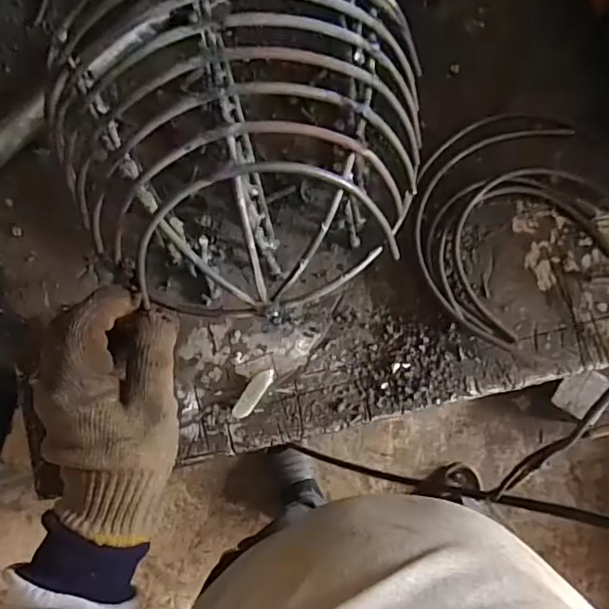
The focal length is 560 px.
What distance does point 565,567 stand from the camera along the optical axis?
1157mm

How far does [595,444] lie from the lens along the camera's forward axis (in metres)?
1.181

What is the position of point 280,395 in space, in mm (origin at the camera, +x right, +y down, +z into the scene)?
(-17, 65, 388)

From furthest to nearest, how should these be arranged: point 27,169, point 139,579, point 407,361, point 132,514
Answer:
point 139,579
point 27,169
point 407,361
point 132,514

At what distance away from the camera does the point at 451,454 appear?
1218 millimetres

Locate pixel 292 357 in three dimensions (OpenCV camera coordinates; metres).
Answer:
(-0.009, 0.039, 0.396)

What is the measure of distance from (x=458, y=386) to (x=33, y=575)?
0.292 metres

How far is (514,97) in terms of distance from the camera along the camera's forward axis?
1.418 feet

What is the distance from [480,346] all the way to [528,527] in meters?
0.985

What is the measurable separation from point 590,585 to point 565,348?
3.370 feet

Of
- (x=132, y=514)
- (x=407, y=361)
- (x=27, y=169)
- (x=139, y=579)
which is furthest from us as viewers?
(x=139, y=579)

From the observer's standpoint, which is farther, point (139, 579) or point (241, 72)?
point (139, 579)

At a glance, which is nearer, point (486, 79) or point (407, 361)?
point (407, 361)

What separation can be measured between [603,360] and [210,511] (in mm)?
1030

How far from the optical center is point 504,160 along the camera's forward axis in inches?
16.76

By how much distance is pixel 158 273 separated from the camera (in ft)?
1.350

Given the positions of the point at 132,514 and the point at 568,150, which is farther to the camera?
the point at 568,150

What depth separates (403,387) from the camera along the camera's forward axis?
1.265 ft

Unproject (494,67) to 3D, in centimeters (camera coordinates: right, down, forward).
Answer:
(13.8, -16.9, 43.8)

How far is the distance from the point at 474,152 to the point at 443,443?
921mm

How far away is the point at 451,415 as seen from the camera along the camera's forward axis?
1240 mm

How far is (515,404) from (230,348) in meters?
1.000

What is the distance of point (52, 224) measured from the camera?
419 mm
